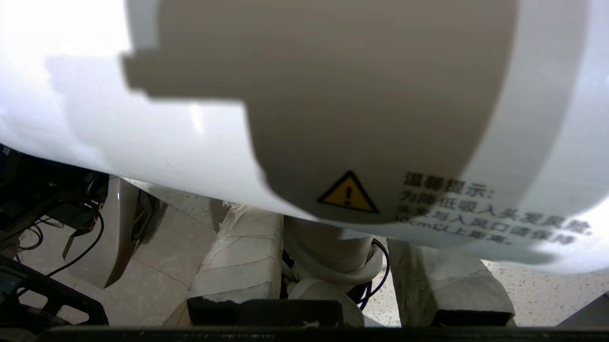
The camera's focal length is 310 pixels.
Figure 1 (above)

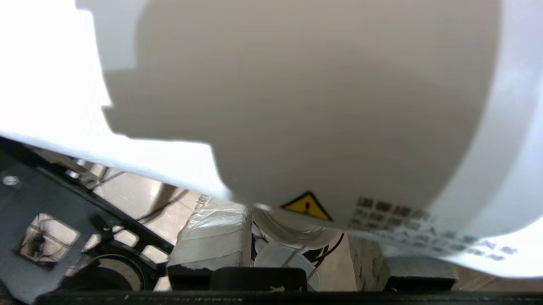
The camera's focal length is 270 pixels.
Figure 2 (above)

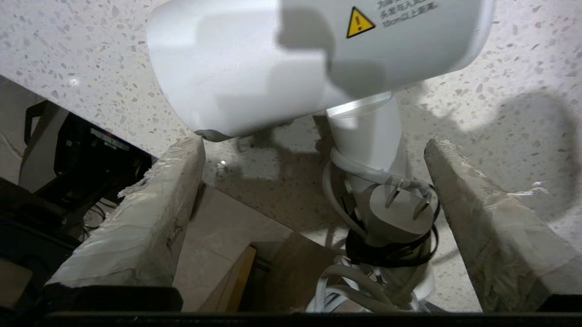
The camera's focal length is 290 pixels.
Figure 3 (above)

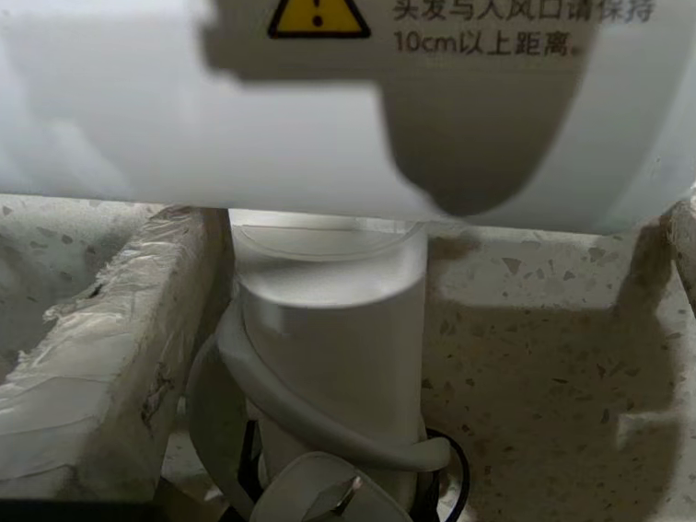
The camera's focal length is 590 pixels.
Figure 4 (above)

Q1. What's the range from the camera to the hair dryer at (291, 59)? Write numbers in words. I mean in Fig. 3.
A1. eleven centimetres

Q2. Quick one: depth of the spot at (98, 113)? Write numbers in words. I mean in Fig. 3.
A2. nineteen centimetres

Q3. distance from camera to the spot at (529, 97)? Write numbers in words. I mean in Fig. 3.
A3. sixteen centimetres

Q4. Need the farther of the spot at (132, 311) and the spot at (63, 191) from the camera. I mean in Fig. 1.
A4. the spot at (132, 311)

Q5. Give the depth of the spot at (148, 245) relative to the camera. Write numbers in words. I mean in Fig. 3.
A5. seven centimetres

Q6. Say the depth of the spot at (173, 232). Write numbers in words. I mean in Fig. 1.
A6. one hundred twenty-six centimetres

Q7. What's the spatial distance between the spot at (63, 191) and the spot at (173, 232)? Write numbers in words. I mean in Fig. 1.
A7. forty-six centimetres

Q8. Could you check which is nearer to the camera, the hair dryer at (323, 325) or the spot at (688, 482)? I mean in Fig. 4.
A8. the hair dryer at (323, 325)

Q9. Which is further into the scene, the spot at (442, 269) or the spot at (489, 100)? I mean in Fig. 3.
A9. the spot at (442, 269)

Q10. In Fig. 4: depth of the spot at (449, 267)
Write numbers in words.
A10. fourteen centimetres

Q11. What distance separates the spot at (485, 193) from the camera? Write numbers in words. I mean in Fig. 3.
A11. nine centimetres

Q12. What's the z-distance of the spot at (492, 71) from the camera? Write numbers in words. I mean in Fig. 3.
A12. sixteen centimetres

